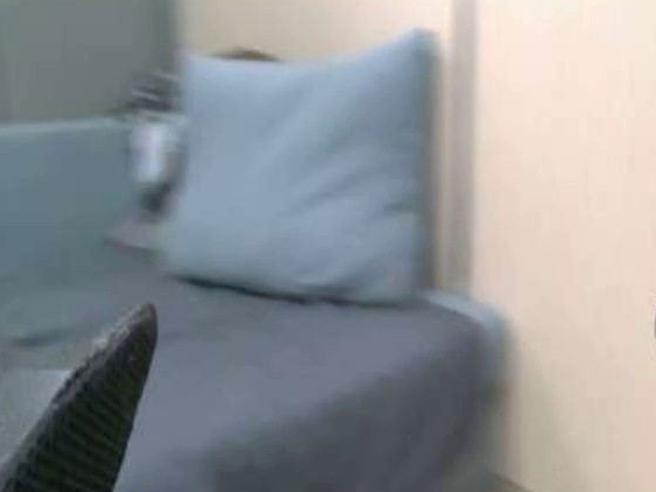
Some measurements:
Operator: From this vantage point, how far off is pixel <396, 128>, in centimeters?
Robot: 118.1 cm
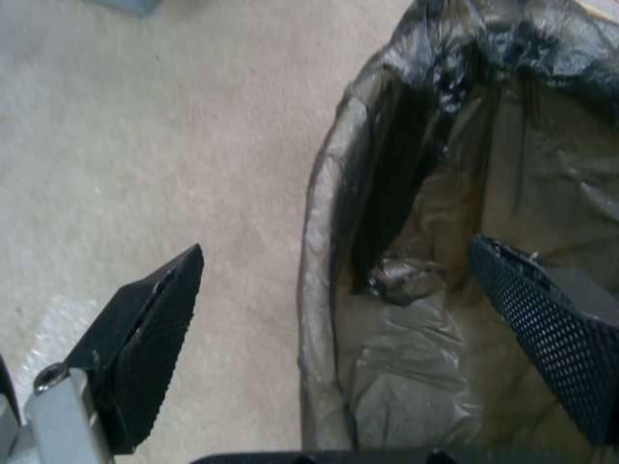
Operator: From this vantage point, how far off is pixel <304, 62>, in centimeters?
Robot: 49.8 cm
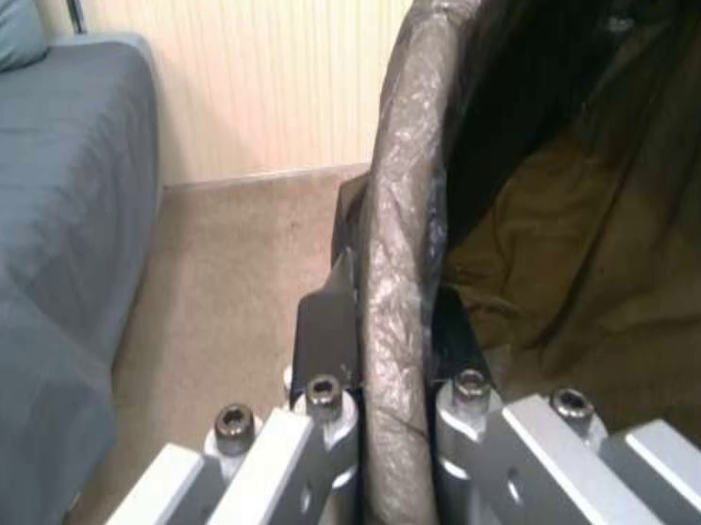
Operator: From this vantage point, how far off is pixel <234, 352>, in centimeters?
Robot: 75.1 cm
